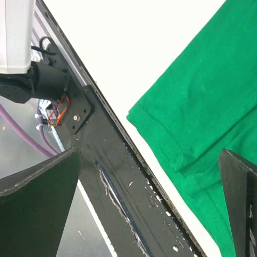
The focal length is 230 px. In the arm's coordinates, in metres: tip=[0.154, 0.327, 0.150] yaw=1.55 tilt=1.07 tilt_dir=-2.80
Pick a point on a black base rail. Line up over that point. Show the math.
Black base rail: pixel (113, 166)
Going straight down, the gripper lands at: (218, 151)
Error right in the picture ≈ -0.170 m
Error up in the picture ≈ -0.025 m
Picture right, in the arm's axes = (cos(yaw), sin(yaw)) = (cos(1.55), sin(1.55)) = (0.021, 1.000)
Picture up, in the arm's axes = (-sin(yaw), cos(yaw)) = (-1.000, 0.021)
Move = error right × picture right + error up × picture up = -0.170 × (0.021, 1.000) + (-0.025) × (-1.000, 0.021) = (0.021, -0.171) m
New position = tip + move = (0.154, 0.327) + (0.021, -0.171) = (0.175, 0.156) m
Length of the move = √(0.021² + (-0.171)²) = 0.172 m
Lined up before moving (within 0.02 m)? 0.172 ≥ 0.02, so no
